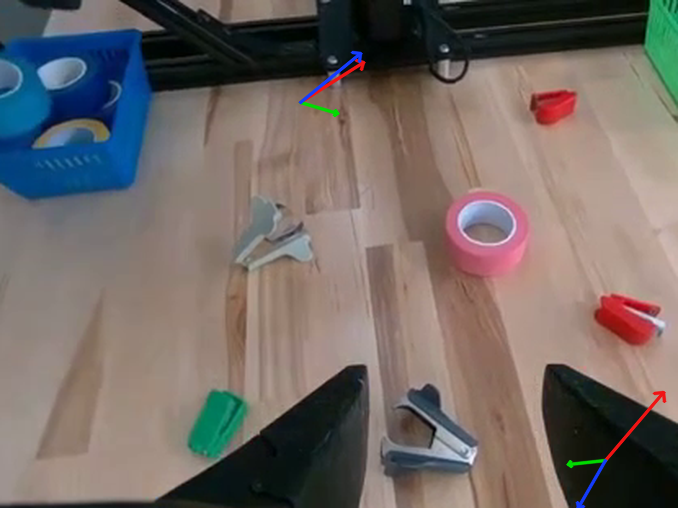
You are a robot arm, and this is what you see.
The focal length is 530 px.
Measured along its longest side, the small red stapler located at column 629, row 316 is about 4.6 centimeters.
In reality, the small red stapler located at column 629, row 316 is 2.9 centimeters wide.
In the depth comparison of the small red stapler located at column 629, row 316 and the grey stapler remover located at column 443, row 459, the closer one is the grey stapler remover.
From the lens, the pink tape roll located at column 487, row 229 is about 41.2 centimeters away.
